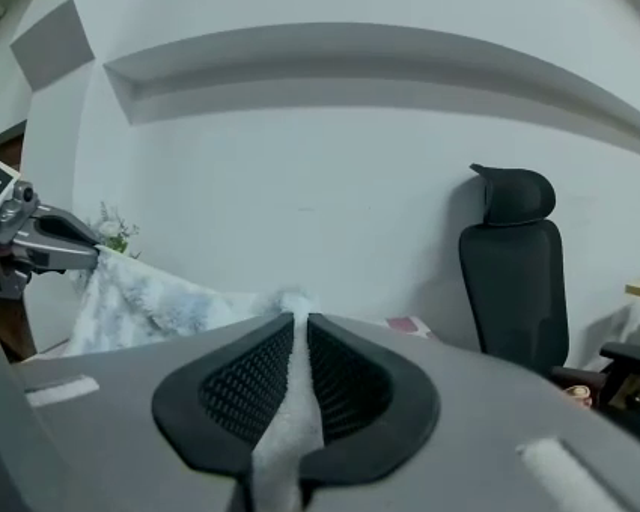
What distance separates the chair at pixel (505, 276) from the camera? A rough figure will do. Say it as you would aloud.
four hundred seventy-four millimetres
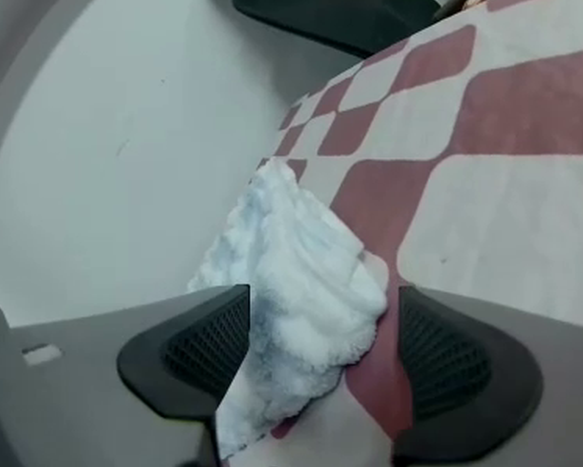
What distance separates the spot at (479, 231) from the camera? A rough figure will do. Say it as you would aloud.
eighty-four millimetres
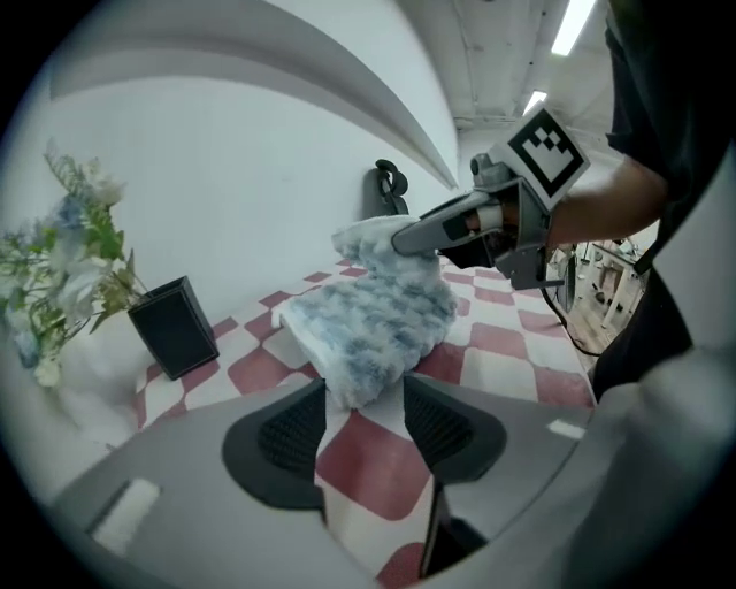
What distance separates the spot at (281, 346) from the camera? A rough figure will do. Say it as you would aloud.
two hundred thirty-three millimetres
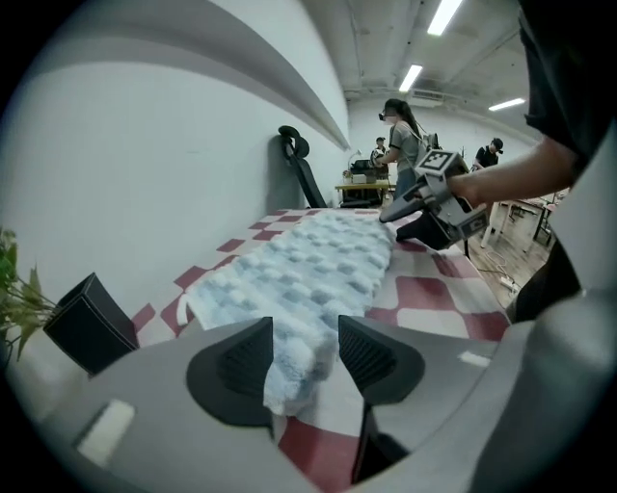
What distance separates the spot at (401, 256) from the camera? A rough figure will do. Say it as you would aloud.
two hundred forty-six millimetres
